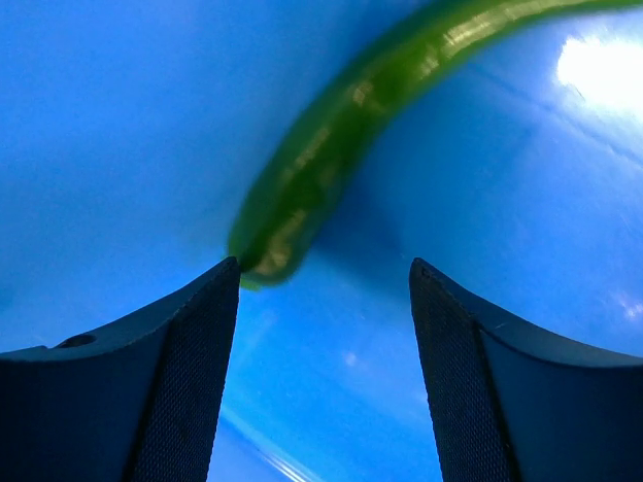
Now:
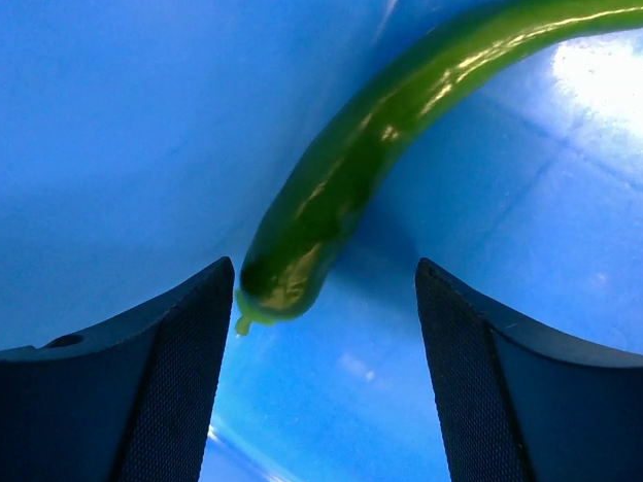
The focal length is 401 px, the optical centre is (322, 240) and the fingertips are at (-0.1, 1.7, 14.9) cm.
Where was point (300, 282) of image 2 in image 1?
[285, 249]
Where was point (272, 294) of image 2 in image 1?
[258, 260]
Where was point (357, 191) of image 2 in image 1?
[341, 162]
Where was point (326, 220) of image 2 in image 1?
[312, 188]
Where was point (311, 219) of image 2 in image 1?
[298, 186]
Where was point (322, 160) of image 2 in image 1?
[307, 132]
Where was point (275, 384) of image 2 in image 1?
[268, 361]
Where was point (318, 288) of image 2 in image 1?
[302, 256]
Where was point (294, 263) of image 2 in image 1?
[279, 230]
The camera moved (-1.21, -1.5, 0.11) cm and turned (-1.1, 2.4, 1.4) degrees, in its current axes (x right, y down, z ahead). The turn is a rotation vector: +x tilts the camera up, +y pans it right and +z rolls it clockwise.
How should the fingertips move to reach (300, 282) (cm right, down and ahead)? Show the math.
In image 1: (285, 249)
Lens distortion: small
Corrected for the turn = (285, 249) rotated by (1.1, -2.4, -1.4) degrees = (268, 242)
Parallax in y = 242 - 282 = -40 px
Pixels from centre = 242 - 240 = 2 px
Depth = (focal length × move down - pixels from centre × move ahead) / parallax = (401 × (-1.5) - 2 × 0.11) / (-40) = (-601.5 - 0.22) / (-40) = -601.72 / (-40) = 15.0 cm
Right of the camera = (x - centre x) × depth / focal length = (300 - 322) × 15.0 / 401 = -0.8 cm
Down from the camera = (y - centre y) × depth / focal length = (282 - 240) × 15.0 / 401 = 1.6 cm
Offset = (right, down, depth) - fingertips = (-0.8, 1.6, 15.0) - (-0.1, 1.7, 14.9) = (-0.7, -0.1, 0.1) cm
Would the fingertips close on that exact spot? yes
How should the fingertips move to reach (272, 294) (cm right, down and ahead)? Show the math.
In image 1: (258, 260)
Lens distortion: small
Corrected for the turn = (258, 260) rotated by (1.1, -2.4, -1.4) degrees = (241, 254)
Parallax in y = 254 - 294 = -40 px
Pixels from centre = 254 - 240 = 14 px
Depth = (focal length × move down - pixels from centre × move ahead) / parallax = (401 × (-1.5) - 14 × 0.11) / (-40) = (-601.5 - 1.54) / (-40) = -603.04 / (-40) = 15.1 cm
Right of the camera = (x - centre x) × depth / focal length = (272 - 322) × 15.1 / 401 = -1.9 cm
Down from the camera = (y - centre y) × depth / focal length = (294 - 240) × 15.1 / 401 = 2.0 cm
Offset = (right, down, depth) - fingertips = (-1.9, 2.0, 15.1) - (-0.1, 1.7, 14.9) = (-1.8, 0.3, 0.2) cm
Would the fingertips close on that exact spot? yes
